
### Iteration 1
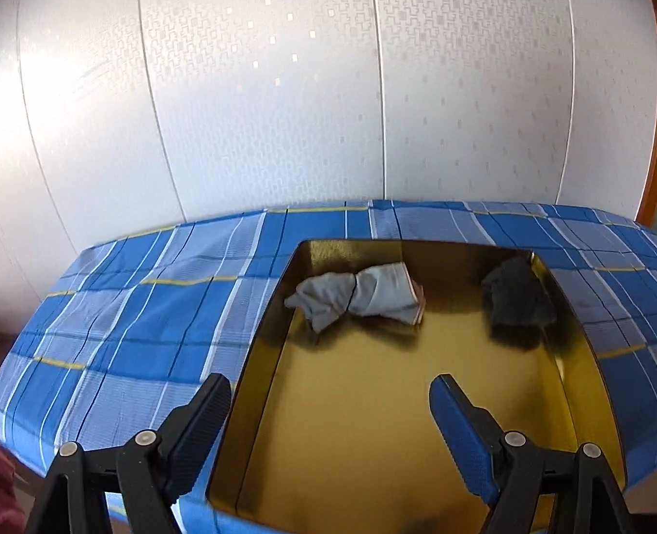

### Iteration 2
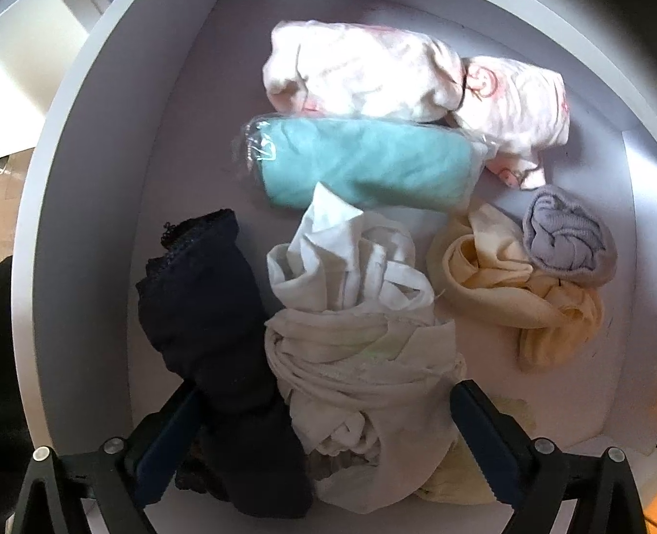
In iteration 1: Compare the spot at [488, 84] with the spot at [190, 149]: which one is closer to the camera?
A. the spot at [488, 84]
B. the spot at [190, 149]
A

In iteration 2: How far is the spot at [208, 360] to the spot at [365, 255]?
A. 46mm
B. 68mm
B

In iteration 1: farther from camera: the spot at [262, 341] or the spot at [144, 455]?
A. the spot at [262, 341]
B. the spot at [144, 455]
A

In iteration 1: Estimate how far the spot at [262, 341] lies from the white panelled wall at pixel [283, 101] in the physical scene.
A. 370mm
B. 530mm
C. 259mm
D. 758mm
A

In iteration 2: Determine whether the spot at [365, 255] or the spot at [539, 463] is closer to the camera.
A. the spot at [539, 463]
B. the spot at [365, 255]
A

